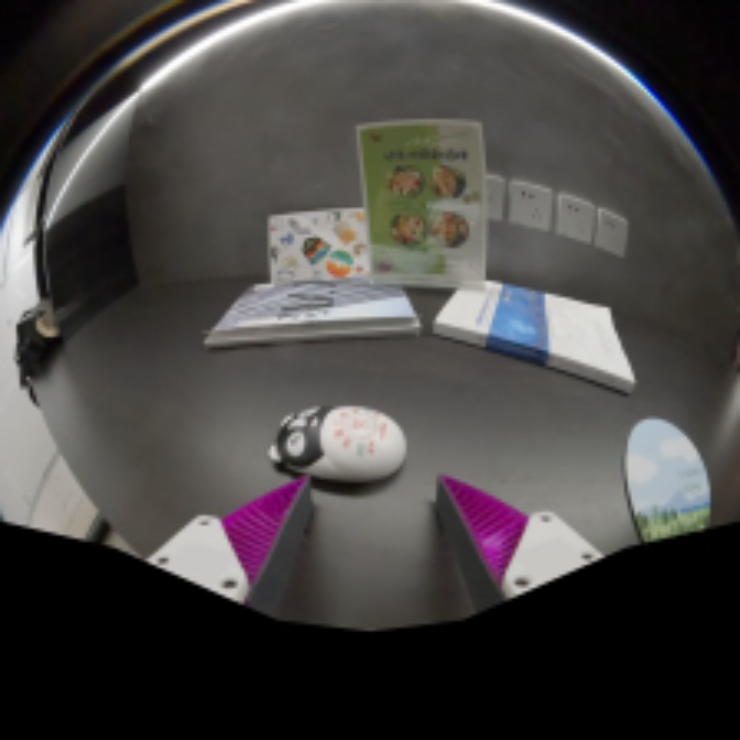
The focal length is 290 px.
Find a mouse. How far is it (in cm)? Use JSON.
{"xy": [332, 444], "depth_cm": 19.7}
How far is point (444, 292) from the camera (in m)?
0.52
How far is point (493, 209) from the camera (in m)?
0.45
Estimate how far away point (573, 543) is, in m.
0.07
